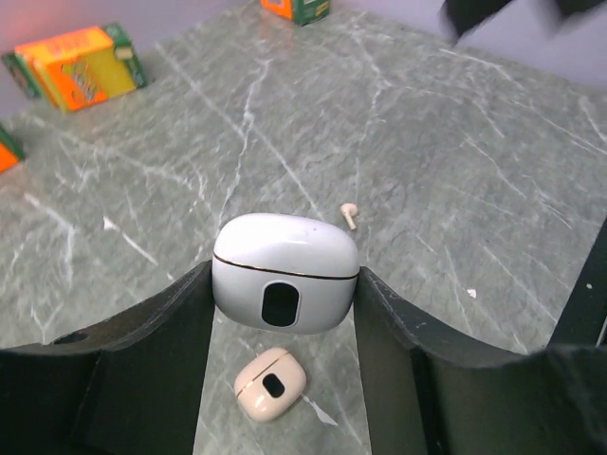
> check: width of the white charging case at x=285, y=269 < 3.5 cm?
no
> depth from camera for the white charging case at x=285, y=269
about 12.7 cm
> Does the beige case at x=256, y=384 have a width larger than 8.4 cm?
no
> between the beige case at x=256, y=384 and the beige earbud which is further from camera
the beige earbud
